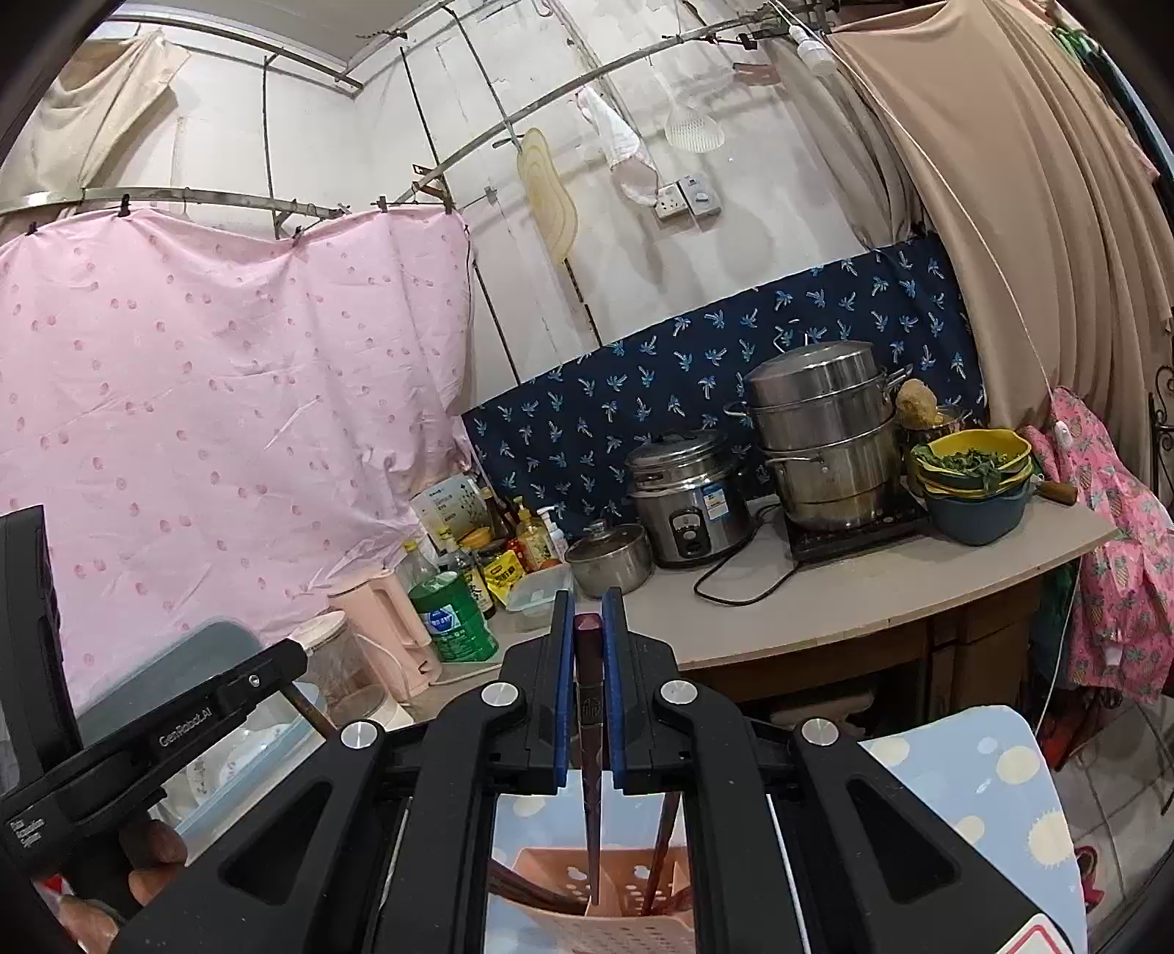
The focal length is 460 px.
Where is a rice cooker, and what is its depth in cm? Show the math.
Location: (690, 508)
Opposite edges: (637, 510), (736, 486)
Apparent size = √((736 - 637)² + (510 - 486)²) = 102 px
True size ≈ 21.9 cm
Depth = focal length · true size / apparent size = 460 · 21.9 / 102 = 98.8 cm
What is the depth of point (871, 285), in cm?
87.5
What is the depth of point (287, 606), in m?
0.70
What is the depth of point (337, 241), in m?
0.94
